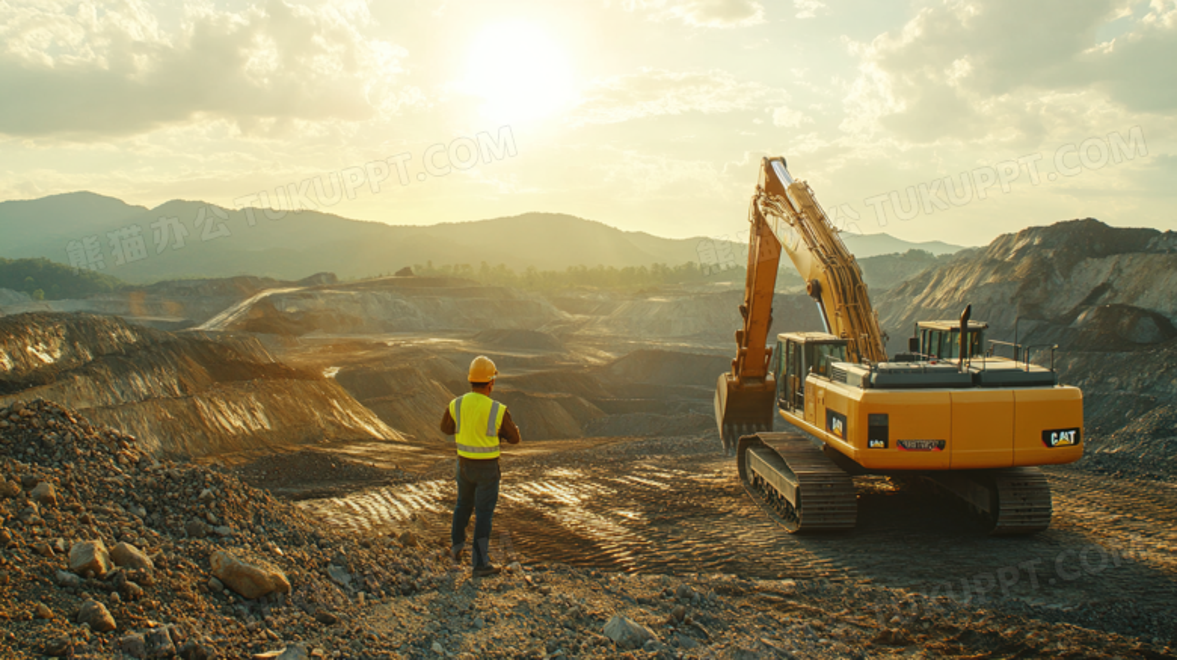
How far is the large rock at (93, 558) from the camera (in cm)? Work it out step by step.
Opposite edges: (68, 563), (111, 563)
Actual size: about 24.3 cm
Size in pixels = 111 - 68 = 43 px
Focal length: about 710 px
Depth = focal length * actual size / size in pixels = 710 * 24.3 / 43 = 401.2 cm
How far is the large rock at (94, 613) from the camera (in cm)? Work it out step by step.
Opposite edges: (79, 608), (116, 626)
Actual size: about 20.8 cm
Size in pixels = sqrt((116 - 79)^2 + (626 - 608)^2) = 41 px
Depth = focal length * actual size / size in pixels = 710 * 20.8 / 41 = 360.2 cm
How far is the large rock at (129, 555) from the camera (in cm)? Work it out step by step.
Opposite edges: (109, 554), (152, 562)
Actual size: about 26.1 cm
Size in pixels = sqrt((152 - 109)^2 + (562 - 554)^2) = 44 px
Depth = focal length * actual size / size in pixels = 710 * 26.1 / 44 = 421.2 cm
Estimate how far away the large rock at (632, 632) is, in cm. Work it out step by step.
Opposite edges: (612, 617), (655, 639)
Actual size: about 32.8 cm
Size in pixels = sqrt((655 - 612)^2 + (639 - 617)^2) = 48 px
Depth = focal length * actual size / size in pixels = 710 * 32.8 / 48 = 485.2 cm
